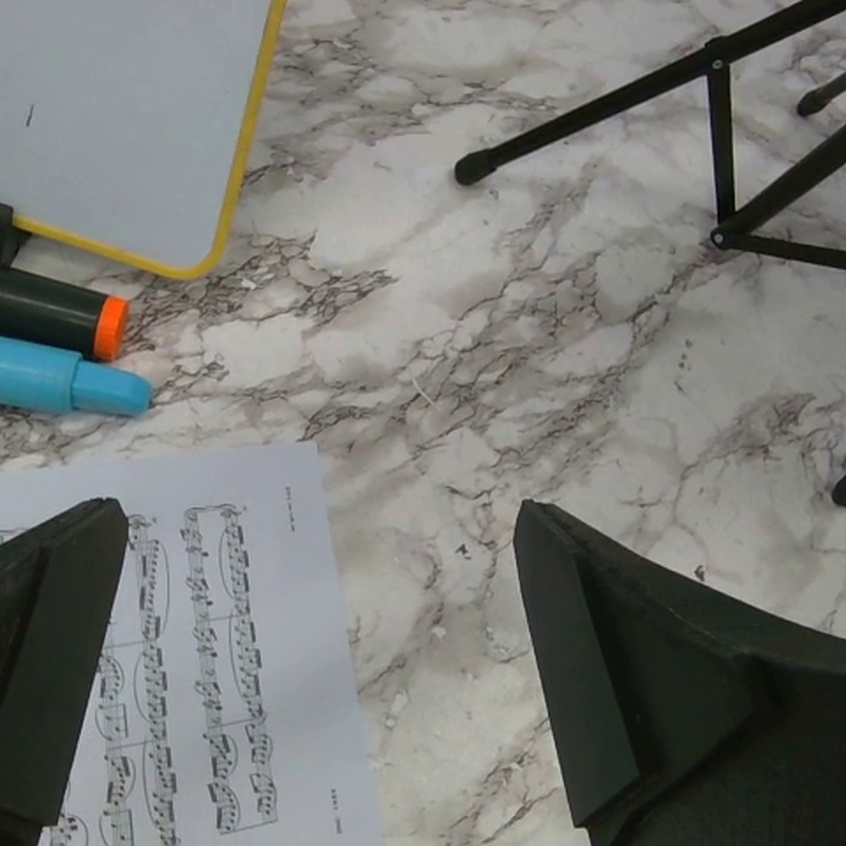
If I push the tripod music stand at (737, 221) from its left side, will it move toward the centre or away from the centre of the photo? away from the centre
Which border of the image, right or left, is farther from the white sheet music at (224, 730)? right
Compared with the left side of the image, does the right side show more or less of the white sheet music at (224, 730)? less
